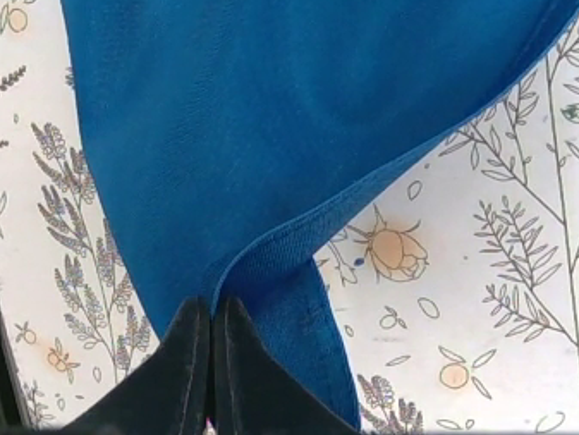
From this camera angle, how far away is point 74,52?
21.6cm

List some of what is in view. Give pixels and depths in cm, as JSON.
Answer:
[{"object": "cloth", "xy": [325, 12], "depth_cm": 19.7}]

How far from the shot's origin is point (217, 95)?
0.208 metres

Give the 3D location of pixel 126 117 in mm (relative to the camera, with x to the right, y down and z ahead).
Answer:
(-54, -33, 219)

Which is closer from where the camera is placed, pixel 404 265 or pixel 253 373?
pixel 253 373

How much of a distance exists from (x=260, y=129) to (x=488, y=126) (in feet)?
0.220

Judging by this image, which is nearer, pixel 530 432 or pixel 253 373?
pixel 253 373

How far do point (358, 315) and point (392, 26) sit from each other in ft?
0.306

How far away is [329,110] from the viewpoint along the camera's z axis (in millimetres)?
203

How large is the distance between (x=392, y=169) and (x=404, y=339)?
6.1 centimetres

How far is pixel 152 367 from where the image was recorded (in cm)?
9.9

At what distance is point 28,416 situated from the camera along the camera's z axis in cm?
26.9

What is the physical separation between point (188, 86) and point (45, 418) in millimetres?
152

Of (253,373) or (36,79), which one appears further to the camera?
(36,79)

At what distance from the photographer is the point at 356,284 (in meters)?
0.225

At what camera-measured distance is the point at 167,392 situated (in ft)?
0.292

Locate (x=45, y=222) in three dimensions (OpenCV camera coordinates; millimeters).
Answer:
(-90, 2, 240)

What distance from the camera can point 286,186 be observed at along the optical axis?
0.687 feet
